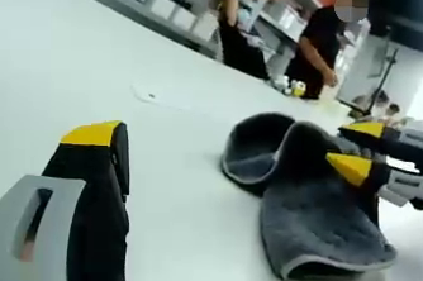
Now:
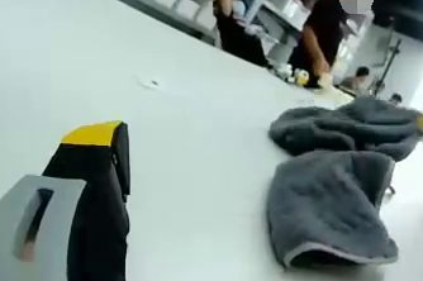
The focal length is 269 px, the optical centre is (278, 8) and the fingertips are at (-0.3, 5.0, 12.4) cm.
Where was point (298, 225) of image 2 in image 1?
[293, 239]
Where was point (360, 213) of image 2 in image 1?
[355, 225]
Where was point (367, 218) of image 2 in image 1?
[362, 230]
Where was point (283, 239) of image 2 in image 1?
[278, 251]
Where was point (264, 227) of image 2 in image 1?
[258, 240]
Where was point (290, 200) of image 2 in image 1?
[284, 215]
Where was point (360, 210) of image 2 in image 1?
[354, 223]
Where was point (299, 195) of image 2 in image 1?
[293, 210]
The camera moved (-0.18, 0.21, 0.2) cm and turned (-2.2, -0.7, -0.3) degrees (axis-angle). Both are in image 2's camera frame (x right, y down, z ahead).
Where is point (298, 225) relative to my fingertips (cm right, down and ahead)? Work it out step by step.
Same point in image 1: (293, 239)
Lens distortion: too large to triangulate
Depth by eye ≈ 15.9 cm
Right of the camera ≈ 1.6 cm
Down from the camera ≈ 17.0 cm
Offset = (right, down, depth) − fingertips = (1.6, 17.0, 15.9) − (-0.3, 5.0, 12.4) = (1.9, 12.0, 3.5) cm
Would closing now pinch that exact spot? no
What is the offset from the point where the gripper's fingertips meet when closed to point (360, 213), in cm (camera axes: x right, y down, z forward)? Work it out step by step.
Same point in image 1: (355, 225)
Lens distortion: too large to triangulate
Depth by eye ≈ 17.9 cm
Right of the camera ≈ 7.3 cm
Down from the camera ≈ 18.2 cm
Offset = (right, down, depth) − fingertips = (7.3, 18.2, 17.9) − (-0.3, 5.0, 12.4) = (7.6, 13.2, 5.5) cm
Would closing now pinch that exact spot? no
